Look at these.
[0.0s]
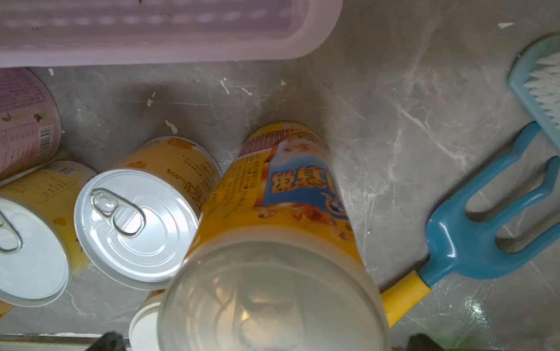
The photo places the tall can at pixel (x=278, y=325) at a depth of 80 millimetres.
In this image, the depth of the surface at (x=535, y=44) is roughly 187 millimetres.
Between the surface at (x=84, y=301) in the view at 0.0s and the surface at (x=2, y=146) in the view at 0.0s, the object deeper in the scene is the surface at (x=84, y=301) in the view at 0.0s.
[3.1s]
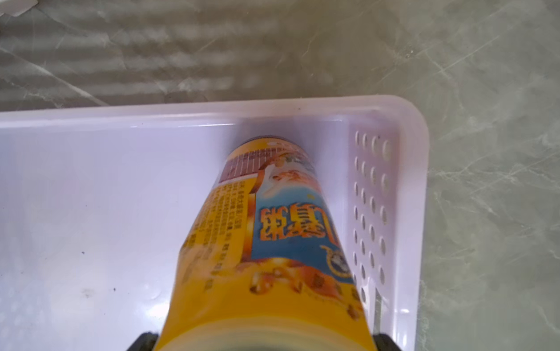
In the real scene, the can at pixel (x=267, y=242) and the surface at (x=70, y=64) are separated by 198 millimetres, point to point.
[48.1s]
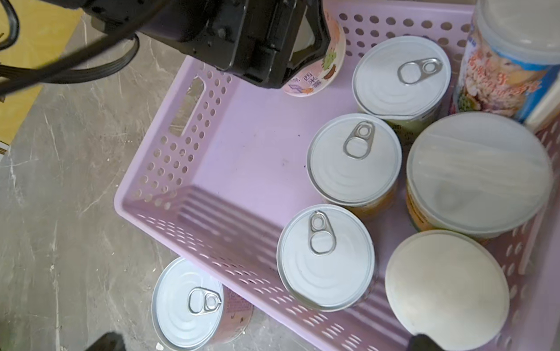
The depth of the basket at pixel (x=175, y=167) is 344 millimetres.
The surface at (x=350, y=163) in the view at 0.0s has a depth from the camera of 216 millimetres.
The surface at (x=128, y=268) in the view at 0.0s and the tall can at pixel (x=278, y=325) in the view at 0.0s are 138 millimetres apart.
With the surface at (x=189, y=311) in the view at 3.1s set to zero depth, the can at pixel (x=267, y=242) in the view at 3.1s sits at 21 millimetres.
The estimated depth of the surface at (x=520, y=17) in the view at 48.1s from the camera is 161 millimetres.
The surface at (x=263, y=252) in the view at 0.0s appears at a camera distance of 77 millimetres.
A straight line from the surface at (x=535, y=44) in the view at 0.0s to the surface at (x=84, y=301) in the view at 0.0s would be 389 millimetres long.
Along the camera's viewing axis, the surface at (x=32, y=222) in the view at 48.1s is 451 millimetres out.
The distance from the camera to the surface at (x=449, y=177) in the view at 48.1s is 203 millimetres.
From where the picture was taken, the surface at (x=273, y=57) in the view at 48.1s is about 166 millimetres away.
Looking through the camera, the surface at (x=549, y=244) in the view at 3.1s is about 230 millimetres away.
